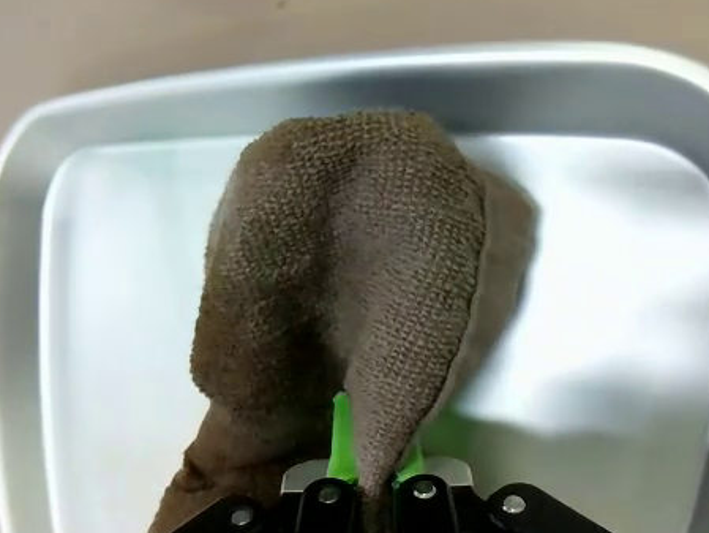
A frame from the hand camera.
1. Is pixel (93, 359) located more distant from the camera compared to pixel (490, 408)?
yes
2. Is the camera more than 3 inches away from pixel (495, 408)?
yes
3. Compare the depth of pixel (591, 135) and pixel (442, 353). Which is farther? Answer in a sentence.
Pixel (591, 135) lies farther out.
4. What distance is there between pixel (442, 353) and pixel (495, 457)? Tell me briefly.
Best guess: 2.3 inches.
